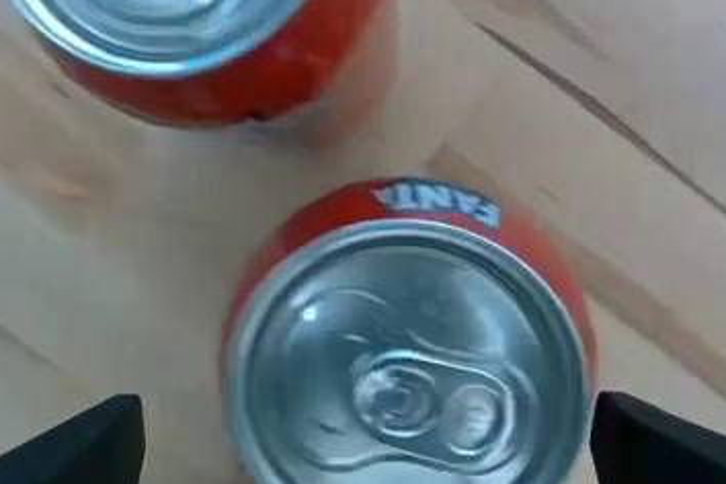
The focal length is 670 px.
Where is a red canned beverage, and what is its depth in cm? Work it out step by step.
Position in the image: (409, 357)
Edge pixels: (222, 371), (593, 371)
Size in the image = 593 − 222 = 371 px
Actual size ≈ 5.5 cm
Distance = focal length × actual size ÷ size in the image = 670 × 5.5 ÷ 371 = 9.9 cm
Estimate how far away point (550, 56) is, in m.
0.203
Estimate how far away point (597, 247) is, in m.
0.212
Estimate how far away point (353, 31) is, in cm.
10.9
